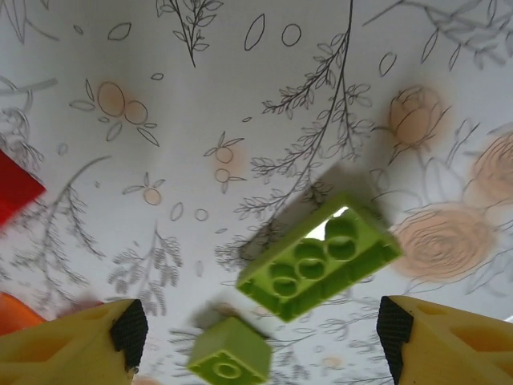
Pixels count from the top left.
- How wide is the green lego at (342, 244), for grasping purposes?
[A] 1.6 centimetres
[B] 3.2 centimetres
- B
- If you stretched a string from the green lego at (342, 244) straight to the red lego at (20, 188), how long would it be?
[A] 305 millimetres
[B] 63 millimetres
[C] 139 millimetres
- C
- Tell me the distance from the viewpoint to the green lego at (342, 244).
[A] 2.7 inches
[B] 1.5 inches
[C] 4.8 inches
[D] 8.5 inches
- C
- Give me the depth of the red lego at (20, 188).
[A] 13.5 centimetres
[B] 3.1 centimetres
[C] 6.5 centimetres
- A
